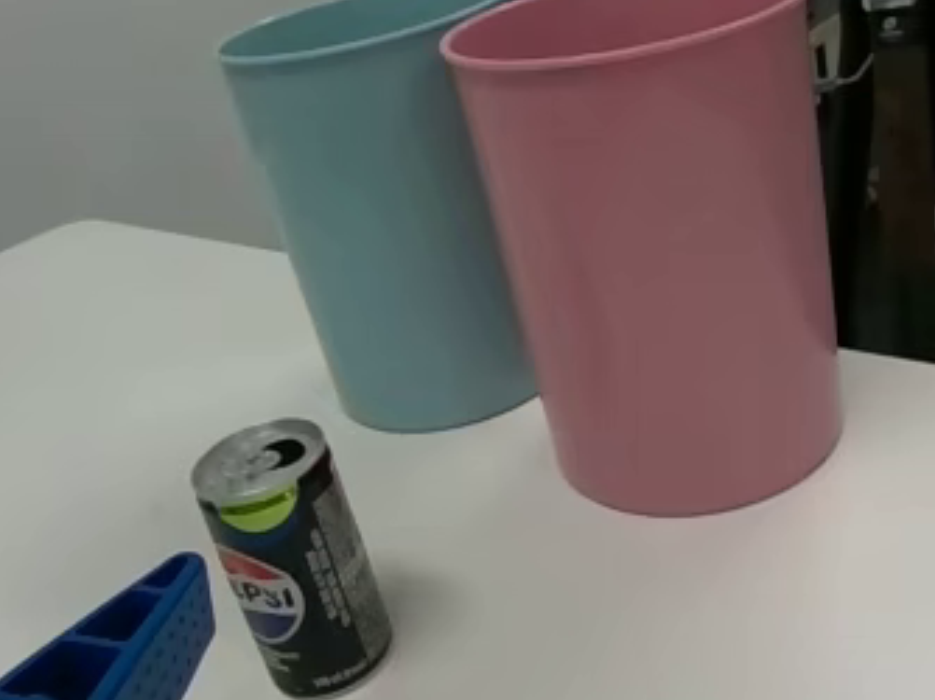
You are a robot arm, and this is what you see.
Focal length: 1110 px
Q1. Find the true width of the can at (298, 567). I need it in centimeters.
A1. Something like 5.2 centimeters.

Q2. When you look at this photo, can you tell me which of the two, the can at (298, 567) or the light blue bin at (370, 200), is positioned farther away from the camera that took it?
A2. That would be the light blue bin.

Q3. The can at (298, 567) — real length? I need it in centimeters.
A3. My estimate is 11.3 centimeters.

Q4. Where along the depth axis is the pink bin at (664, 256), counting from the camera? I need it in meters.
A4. It's 0.451 meters away.

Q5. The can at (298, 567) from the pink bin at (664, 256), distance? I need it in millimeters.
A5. Straight line: 187 millimeters.

